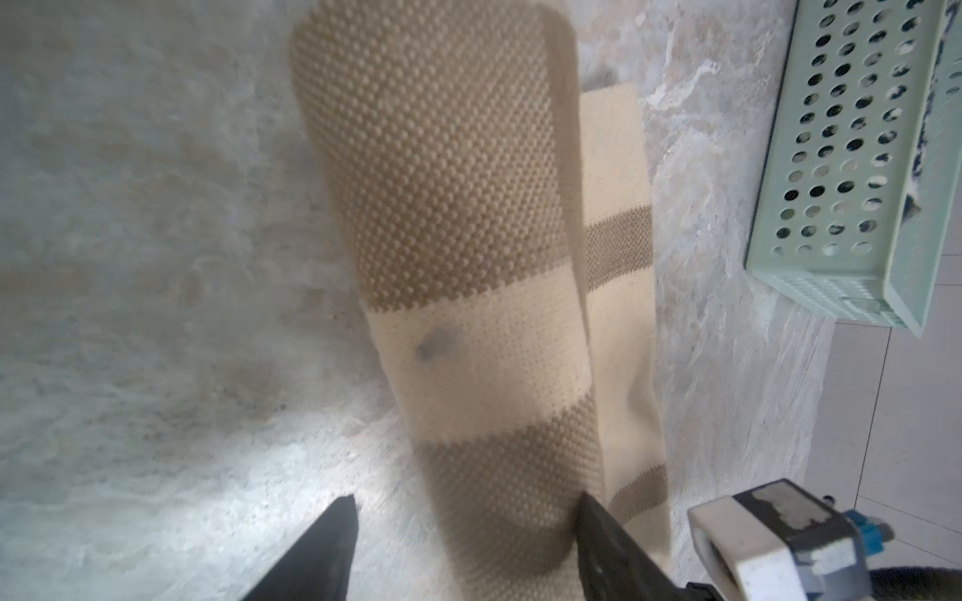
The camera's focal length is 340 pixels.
<question>What's the forward offset of the tan knit scarf from the fingertips along the tool axis? Roughly is fine. Write numbers in words.</question>
<answer>one centimetre</answer>
<question>Tell me which way, left or right, the TCP should go for the mint-green basket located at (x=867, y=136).</question>
<answer>right</answer>
<question>Given the gripper's current pointing direction, how far ahead of the fingertips is the mint-green basket? Roughly is fine. Write numbers in words.</question>
<answer>twenty-one centimetres</answer>
<question>Need to align with the tan knit scarf: what's my horizontal and vertical correction? Roughly is fine. Write numbers in words.</question>
<answer>right by zero centimetres and up by eight centimetres</answer>
